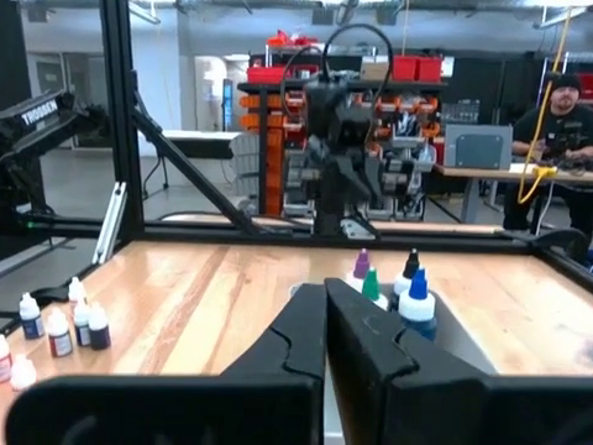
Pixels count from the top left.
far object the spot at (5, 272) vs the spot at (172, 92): spot at (172, 92)
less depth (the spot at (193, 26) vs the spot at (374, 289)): spot at (374, 289)
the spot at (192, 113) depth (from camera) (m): 4.54
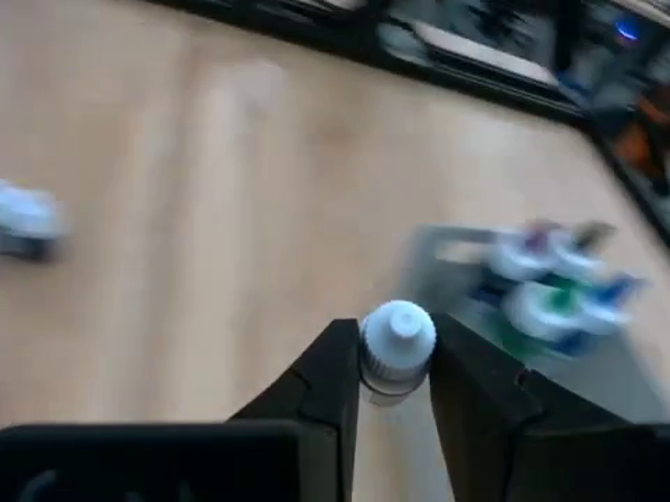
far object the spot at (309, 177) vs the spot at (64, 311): spot at (309, 177)
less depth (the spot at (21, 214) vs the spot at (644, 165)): spot at (21, 214)
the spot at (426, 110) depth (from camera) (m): 0.53
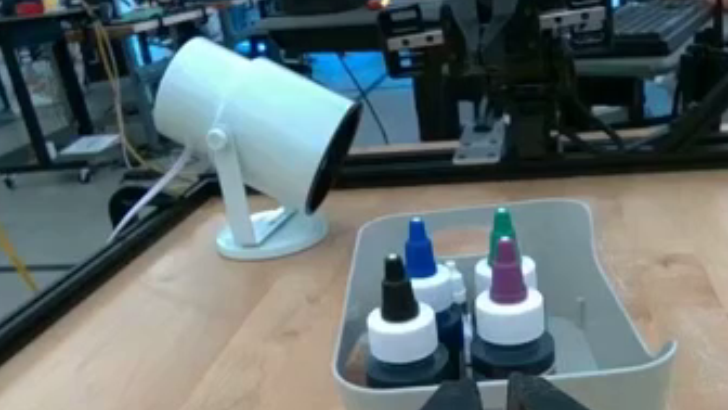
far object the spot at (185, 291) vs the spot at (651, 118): spot at (651, 118)
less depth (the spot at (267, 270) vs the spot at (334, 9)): spot at (267, 270)
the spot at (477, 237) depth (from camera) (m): 0.45
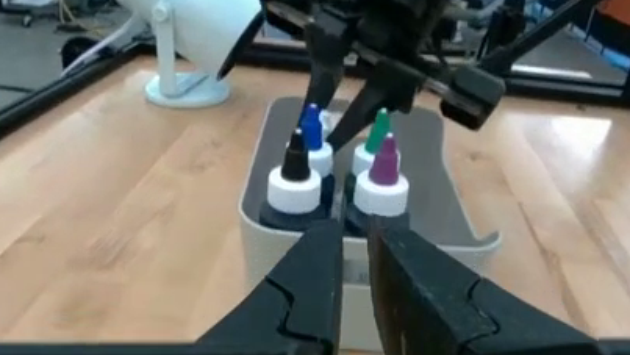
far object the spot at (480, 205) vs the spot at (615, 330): spot at (480, 205)
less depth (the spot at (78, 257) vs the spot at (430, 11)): spot at (430, 11)
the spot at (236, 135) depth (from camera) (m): 0.55
